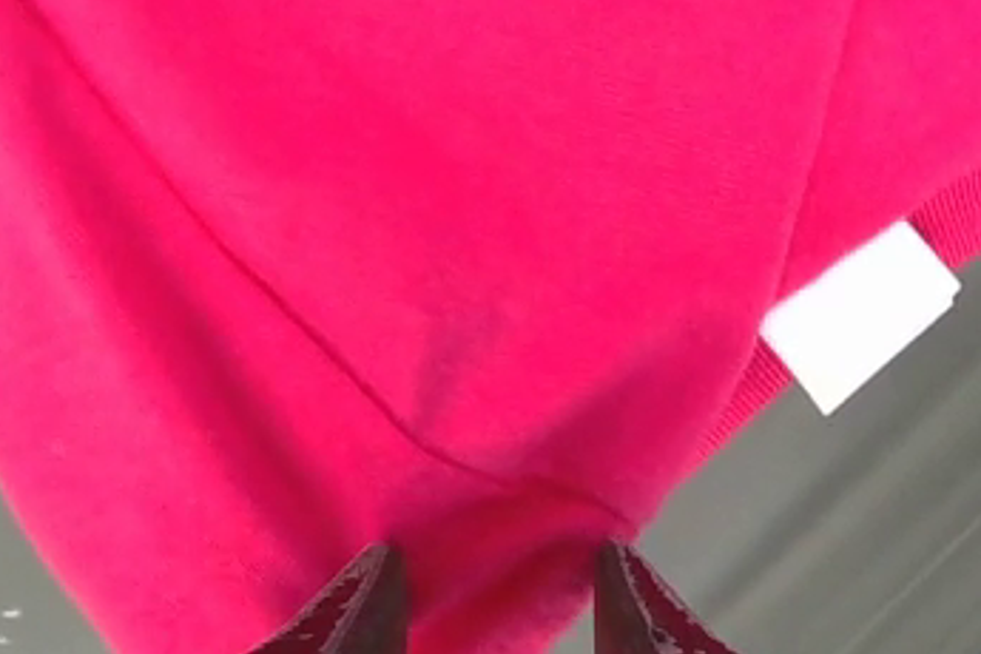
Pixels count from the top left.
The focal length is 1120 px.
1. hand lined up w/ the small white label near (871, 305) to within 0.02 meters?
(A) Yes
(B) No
(B) No
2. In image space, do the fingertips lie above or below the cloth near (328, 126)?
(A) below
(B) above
(A) below
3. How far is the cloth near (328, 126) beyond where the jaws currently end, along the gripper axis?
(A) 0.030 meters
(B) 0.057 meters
(A) 0.030 meters
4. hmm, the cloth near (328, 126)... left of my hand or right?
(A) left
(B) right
(A) left
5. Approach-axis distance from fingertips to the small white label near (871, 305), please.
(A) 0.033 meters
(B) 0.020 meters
(A) 0.033 meters
